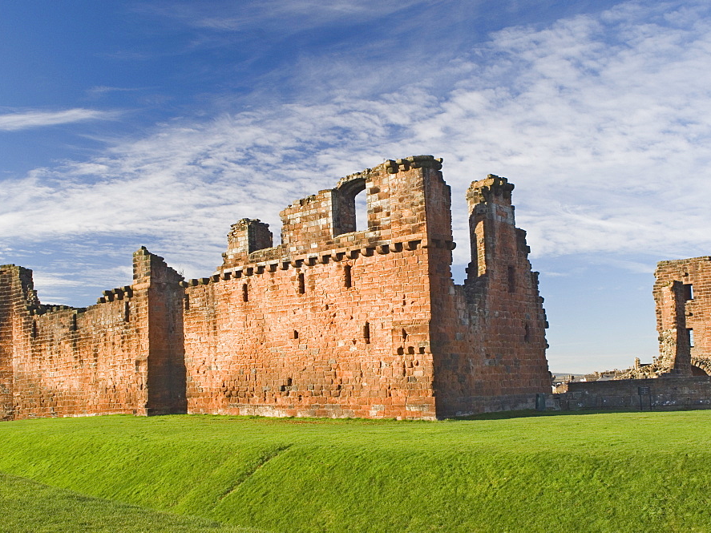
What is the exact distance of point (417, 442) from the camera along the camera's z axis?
12.2 metres

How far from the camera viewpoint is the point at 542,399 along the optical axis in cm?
2131

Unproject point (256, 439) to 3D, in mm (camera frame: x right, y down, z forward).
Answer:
(-1911, 3331, 14051)

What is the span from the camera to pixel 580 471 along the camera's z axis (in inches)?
386

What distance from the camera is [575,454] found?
10255mm

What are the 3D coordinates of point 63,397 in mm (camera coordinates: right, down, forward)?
(-11011, 4962, 27614)

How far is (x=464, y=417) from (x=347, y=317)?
12.6 feet

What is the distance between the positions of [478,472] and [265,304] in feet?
38.3

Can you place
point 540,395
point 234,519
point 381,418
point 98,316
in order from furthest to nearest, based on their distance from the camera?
point 98,316 → point 540,395 → point 381,418 → point 234,519

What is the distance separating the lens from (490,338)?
19.8m

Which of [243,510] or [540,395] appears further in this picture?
[540,395]

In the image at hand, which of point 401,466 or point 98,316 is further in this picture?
point 98,316

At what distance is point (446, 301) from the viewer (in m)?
17.8

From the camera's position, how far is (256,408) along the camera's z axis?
2097 centimetres

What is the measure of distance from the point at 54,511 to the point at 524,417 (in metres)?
11.2

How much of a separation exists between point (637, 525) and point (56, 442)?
1384cm

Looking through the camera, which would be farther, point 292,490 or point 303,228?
point 303,228

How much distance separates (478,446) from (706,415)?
26.6 feet

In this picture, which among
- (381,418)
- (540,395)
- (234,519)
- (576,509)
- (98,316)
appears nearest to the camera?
(576,509)

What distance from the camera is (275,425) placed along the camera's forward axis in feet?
57.5

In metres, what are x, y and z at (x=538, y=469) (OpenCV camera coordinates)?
(2.52, 2.80, 10.06)

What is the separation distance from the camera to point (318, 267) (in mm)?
19631

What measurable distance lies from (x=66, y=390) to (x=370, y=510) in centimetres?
2058
